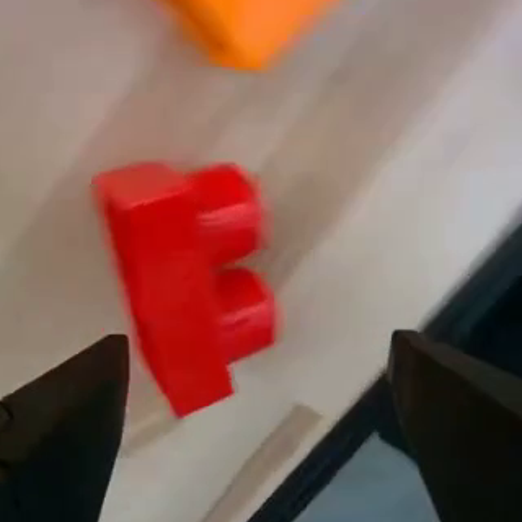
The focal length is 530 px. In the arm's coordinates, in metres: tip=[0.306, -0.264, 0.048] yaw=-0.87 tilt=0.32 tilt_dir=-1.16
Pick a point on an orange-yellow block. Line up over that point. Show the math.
Orange-yellow block: at (247, 4)
Going straight down, the gripper lands at: (220, 293)
Error right in the image ~ 0.006 m
Error up in the image ~ 0.066 m
Image right, in the arm's axes = (cos(yaw), sin(yaw)) = (cos(-0.87), sin(-0.87)) = (0.645, -0.764)
Image up, in the arm's axes = (-sin(yaw), cos(yaw)) = (0.764, 0.645)
Move = error right * image right + error up * image up = 0.006 * (0.645, -0.764) + 0.066 * (0.764, 0.645) = (0.054, 0.038) m
Target = tip + move = (0.306, -0.264) + (0.054, 0.038) = (0.360, -0.226) m
Length of the move = sqrt(0.054**2 + 0.038**2) = 0.066 m
Lined up before moving (within 0.02 m)? 0.066 >= 0.02, so no
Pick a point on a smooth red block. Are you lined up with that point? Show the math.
Smooth red block: at (185, 217)
Going straight down, the gripper lands at: (220, 293)
Error right in the image ~ -0.008 m
Error up in the image ~ 0.021 m
Image right, in the arm's axes = (cos(yaw), sin(yaw)) = (cos(-0.87), sin(-0.87)) = (0.645, -0.764)
Image up, in the arm's axes = (-sin(yaw), cos(yaw)) = (0.764, 0.645)
Move = error right * image right + error up * image up = -0.008 * (0.645, -0.764) + 0.021 * (0.764, 0.645) = (0.011, 0.020) m
Target = tip + move = (0.306, -0.264) + (0.011, 0.020) = (0.317, -0.244) m
Length of the move = sqrt(0.011**2 + 0.020**2) = 0.023 m
Lined up (within 0.02 m)? 0.023 >= 0.02, so no
